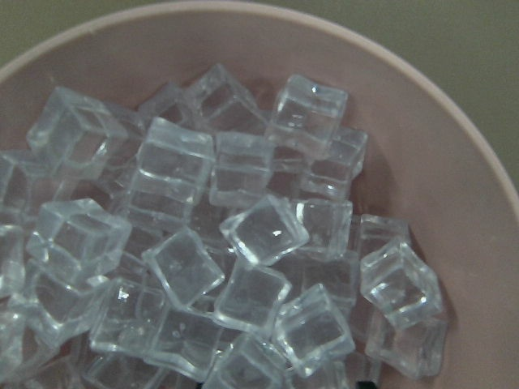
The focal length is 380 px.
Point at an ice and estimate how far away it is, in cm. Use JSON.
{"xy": [399, 284], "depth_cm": 14.0}
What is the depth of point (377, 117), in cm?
14.0
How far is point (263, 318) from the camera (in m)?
0.143
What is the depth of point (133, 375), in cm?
14.0
